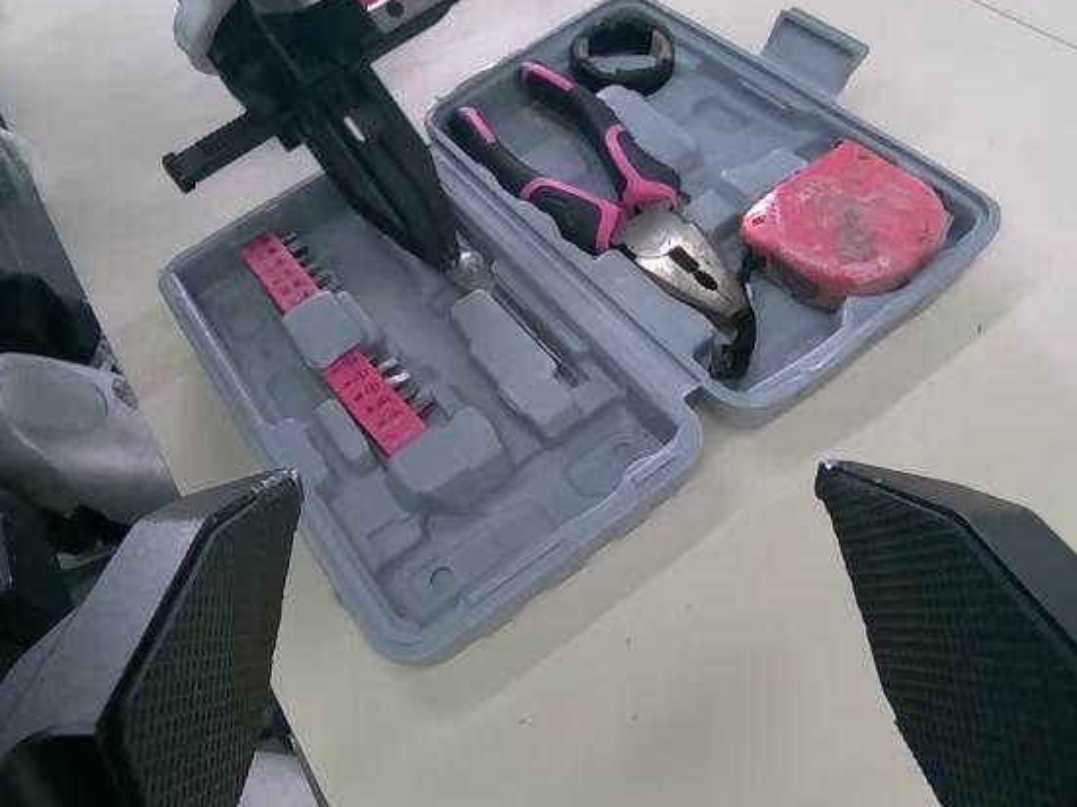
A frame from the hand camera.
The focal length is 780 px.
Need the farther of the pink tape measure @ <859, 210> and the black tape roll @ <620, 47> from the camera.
the black tape roll
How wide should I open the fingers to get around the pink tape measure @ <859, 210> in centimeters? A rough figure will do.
6 centimeters
